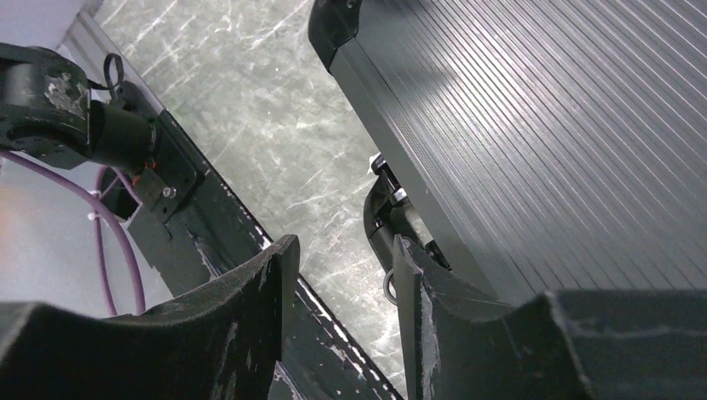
The point at (25, 220) appears at a camera distance of 503 millimetres.
As far as I can tell, the point at (58, 32) is 533 millimetres from the camera.
The depth of the point at (313, 115) is 329 millimetres.
Looking through the camera, the point at (268, 382) is about 99 millimetres away.
The distance from the camera to the point at (614, 63) is 149 millimetres.
Straight-line distance, the point at (313, 115) to the point at (274, 207): 91 millimetres.
The z-distance from the camera to the point at (274, 207) is 331 millimetres.
